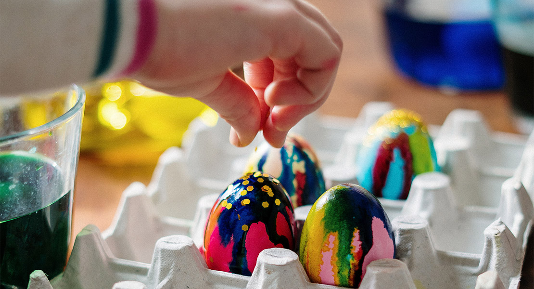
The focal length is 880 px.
Operator: How broad is the dyed easter egg @ <248, 224>?
Robot: 4.3 cm
Operator: gripper aperture needed for the green and pink striped egg @ <345, 236>?
Robot: 4.3 cm
